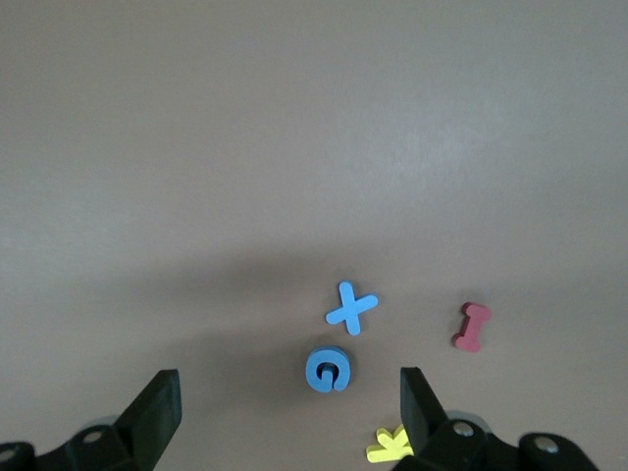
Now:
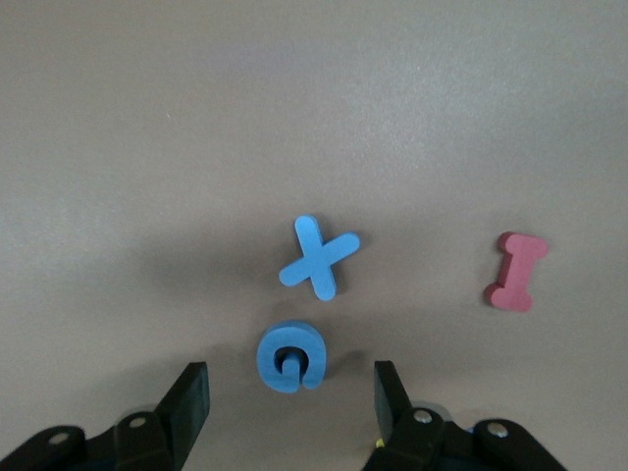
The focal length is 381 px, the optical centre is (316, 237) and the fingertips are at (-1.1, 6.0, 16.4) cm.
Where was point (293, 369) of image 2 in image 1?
[328, 377]
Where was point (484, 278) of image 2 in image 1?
[452, 329]
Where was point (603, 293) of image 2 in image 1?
[524, 345]
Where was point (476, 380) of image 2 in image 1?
[443, 393]
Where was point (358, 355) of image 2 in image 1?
[369, 372]
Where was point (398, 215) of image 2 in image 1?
[402, 286]
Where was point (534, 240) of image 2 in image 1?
[484, 309]
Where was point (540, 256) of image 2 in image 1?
[487, 319]
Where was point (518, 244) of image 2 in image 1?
[474, 311]
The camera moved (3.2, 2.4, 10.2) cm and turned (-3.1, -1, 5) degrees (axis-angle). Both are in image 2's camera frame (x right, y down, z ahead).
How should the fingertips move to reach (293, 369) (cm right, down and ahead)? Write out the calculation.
In image 1: (328, 377)
Lens distortion: small
Corrected for the turn = (328, 377) rotated by (3.1, 1, -5) degrees = (345, 352)
Disparity in x = 345 - 293 = 52 px
Pixels from centre = 345 - 316 = 29 px
Depth = (focal length * move right - pixels from centre * move ahead) / disparity = (381 * 3.2 - 29 * 10.2) / 52 = (1219.2 - 295.8) / 52 = 923.4 / 52 = 17.8 cm
Right of the camera = (x - centre x) * depth / focal length = (293 - 316) * 17.8 / 381 = -1.1 cm
Down from the camera = (y - centre y) * depth / focal length = (369 - 237) * 17.8 / 381 = 6.2 cm
From the fingertips = (right, down, depth) - fingertips = (-1.1, 6.2, 17.8) - (-1.1, 6.0, 16.4) = (0.0, 0.2, 1.4) cm
If I closed now, would that point be between the fingertips? maybe
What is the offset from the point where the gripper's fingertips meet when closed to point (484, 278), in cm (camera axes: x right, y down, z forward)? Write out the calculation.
In image 1: (452, 329)
Lens distortion: small
Corrected for the turn = (452, 329) rotated by (3.1, 1, -5) degrees = (465, 296)
Disparity in x = 465 - 484 = -19 px
Pixels from centre = 465 - 316 = 149 px
Depth = (focal length * move right - pixels from centre * move ahead) / disparity = (381 * 3.2 - 149 * 10.2) / (-19) = (1219.2 - 1519.8) / (-19) = -300.6 / (-19) = 15.8 cm
Right of the camera = (x - centre x) * depth / focal length = (484 - 316) * 15.8 / 381 = 7.0 cm
Down from the camera = (y - centre y) * depth / focal length = (278 - 237) * 15.8 / 381 = 1.7 cm
From the fingertips = (right, down, depth) - fingertips = (7.0, 1.7, 15.8) - (-1.1, 6.0, 16.4) = (8.1, -4.3, -0.6) cm
If I closed now, would that point be between the fingertips? no
